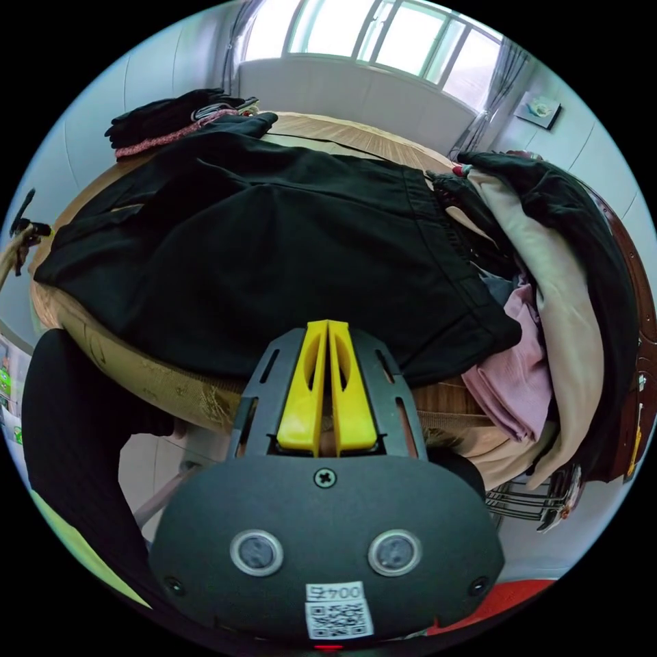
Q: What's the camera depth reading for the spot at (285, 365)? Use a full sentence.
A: The scene depth at the spot at (285, 365) is 3.4 inches.
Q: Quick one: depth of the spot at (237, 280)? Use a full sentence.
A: The z-distance from the camera to the spot at (237, 280) is 6.8 inches.
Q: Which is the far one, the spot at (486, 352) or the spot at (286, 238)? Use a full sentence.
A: In terms of distance to the camera, between the spot at (486, 352) and the spot at (286, 238) the larger belongs to the spot at (286, 238).
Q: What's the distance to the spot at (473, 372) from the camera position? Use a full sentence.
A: The camera is separated from the spot at (473, 372) by 7.5 inches.
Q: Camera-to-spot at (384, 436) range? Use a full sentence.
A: The spot at (384, 436) appears at a camera distance of 2.4 inches.
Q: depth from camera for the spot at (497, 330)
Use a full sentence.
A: The spot at (497, 330) is at a depth of 6.8 inches.
